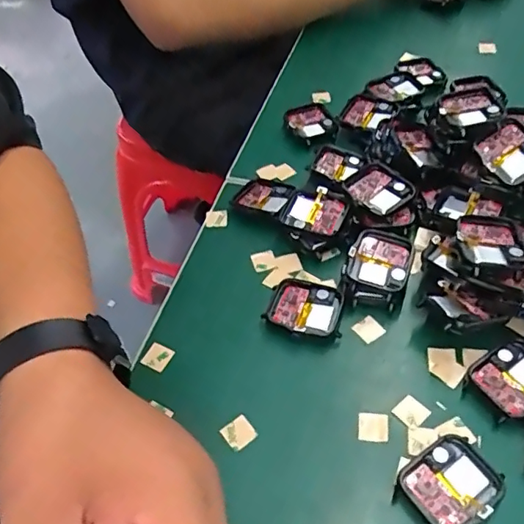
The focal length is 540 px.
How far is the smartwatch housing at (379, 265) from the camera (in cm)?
34.1
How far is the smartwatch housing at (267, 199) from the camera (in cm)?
39.5
